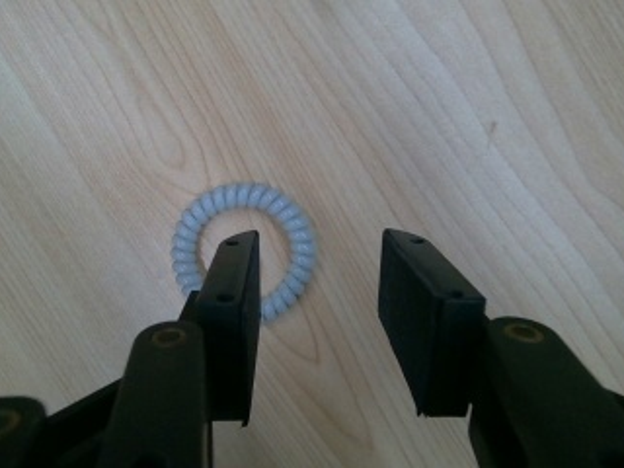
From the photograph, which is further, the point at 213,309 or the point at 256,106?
the point at 256,106

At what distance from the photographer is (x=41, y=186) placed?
0.504ft

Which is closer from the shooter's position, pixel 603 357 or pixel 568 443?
pixel 568 443

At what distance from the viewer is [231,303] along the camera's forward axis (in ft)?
0.24

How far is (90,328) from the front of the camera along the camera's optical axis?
0.16m

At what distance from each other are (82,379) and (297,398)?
0.274 ft

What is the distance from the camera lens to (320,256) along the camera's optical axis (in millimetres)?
160

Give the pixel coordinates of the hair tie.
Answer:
(244,195)

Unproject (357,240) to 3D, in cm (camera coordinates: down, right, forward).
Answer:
(0.3, 1.7, 16.0)

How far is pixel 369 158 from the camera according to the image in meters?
0.16

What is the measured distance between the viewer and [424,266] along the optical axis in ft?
0.28

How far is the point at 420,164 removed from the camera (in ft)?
0.52

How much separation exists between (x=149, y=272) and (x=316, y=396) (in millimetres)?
80

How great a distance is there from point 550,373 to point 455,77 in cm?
12.6

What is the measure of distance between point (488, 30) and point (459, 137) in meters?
0.04

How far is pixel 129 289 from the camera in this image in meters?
0.16

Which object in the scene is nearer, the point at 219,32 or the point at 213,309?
the point at 213,309

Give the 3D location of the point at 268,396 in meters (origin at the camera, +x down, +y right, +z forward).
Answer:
(0.063, -0.017, 0.162)
